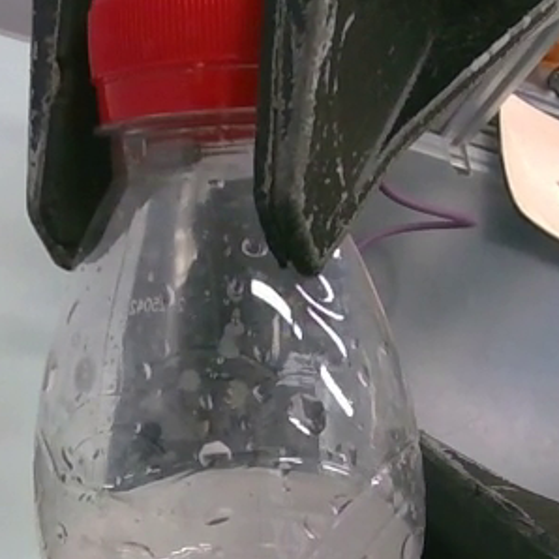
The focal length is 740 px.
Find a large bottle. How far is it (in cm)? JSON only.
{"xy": [231, 492], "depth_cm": 9.6}
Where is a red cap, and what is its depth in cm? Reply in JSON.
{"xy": [171, 29], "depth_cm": 9.4}
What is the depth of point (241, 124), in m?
0.098
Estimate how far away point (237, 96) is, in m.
0.096
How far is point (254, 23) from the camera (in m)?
0.094
